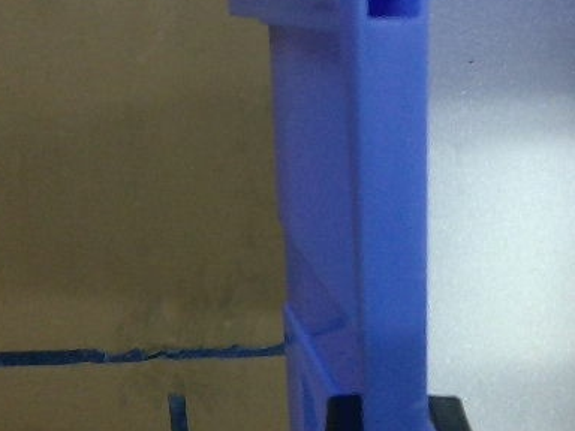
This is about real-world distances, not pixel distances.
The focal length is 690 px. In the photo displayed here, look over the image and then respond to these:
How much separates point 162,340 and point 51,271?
2.90 inches

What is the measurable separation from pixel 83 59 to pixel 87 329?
0.510 ft

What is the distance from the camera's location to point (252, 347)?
16.49 inches

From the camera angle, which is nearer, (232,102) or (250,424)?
(232,102)

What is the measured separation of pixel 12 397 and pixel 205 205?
167 mm

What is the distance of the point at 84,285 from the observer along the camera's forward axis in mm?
406

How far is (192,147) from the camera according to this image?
381 mm

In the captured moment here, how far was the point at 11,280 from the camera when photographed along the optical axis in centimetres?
40.5

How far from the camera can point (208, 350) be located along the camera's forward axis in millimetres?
420

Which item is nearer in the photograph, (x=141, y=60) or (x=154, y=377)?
(x=141, y=60)

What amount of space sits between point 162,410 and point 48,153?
6.62 inches

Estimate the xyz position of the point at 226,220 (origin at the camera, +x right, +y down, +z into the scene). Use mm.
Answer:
(-34, 3, 394)

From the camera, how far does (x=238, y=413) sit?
0.433 metres

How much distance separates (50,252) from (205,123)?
0.376ft

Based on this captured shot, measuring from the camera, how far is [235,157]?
0.382m

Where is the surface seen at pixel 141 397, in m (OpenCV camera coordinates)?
(-0.087, 0.109, 0.429)

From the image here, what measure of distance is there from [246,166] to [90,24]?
0.108 meters

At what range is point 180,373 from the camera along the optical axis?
42.4 centimetres

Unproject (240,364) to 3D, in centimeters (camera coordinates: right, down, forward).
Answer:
(-2.8, 8.9, 42.2)

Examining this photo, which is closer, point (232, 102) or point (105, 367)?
point (232, 102)

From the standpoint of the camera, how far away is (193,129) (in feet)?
1.239
